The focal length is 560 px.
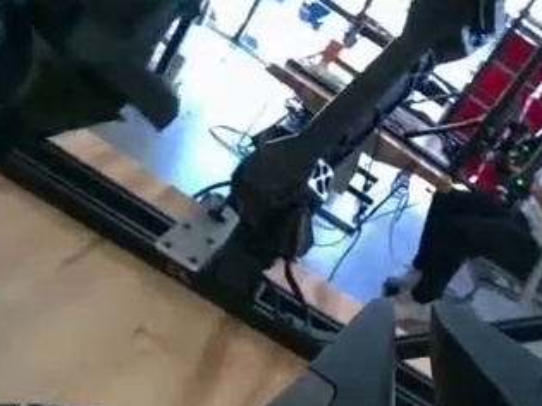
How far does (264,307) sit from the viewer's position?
0.59 meters

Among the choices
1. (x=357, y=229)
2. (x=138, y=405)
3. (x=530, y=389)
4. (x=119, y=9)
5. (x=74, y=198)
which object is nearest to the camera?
(x=530, y=389)

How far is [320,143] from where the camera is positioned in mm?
538

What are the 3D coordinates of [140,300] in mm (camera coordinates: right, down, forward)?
(-117, 90, 538)

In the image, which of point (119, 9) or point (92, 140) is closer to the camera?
point (119, 9)

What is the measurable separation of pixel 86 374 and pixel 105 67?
228 millimetres

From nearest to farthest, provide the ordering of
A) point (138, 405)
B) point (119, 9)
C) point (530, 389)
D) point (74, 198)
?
point (530, 389) → point (119, 9) → point (138, 405) → point (74, 198)

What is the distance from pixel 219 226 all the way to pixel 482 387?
22.23 inches

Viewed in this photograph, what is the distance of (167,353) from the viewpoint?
49.8 cm

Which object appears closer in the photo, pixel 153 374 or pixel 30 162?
pixel 153 374

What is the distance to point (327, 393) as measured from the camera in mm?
66

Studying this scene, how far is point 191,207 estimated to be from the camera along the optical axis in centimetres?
68.6

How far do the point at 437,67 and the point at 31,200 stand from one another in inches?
16.38

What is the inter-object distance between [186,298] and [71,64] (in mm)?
285

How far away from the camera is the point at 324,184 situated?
543 millimetres

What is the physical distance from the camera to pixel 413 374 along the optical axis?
0.61m

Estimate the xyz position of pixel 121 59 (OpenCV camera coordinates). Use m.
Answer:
(-0.085, -0.083, 0.349)

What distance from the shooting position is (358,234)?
9.072ft

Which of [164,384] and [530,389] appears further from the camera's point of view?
[164,384]

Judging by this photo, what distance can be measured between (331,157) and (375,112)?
2.42 inches

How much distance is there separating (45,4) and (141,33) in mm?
57

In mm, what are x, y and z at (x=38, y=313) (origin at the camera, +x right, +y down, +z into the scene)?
(-177, 87, 464)

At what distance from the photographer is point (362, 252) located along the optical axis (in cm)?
273.3
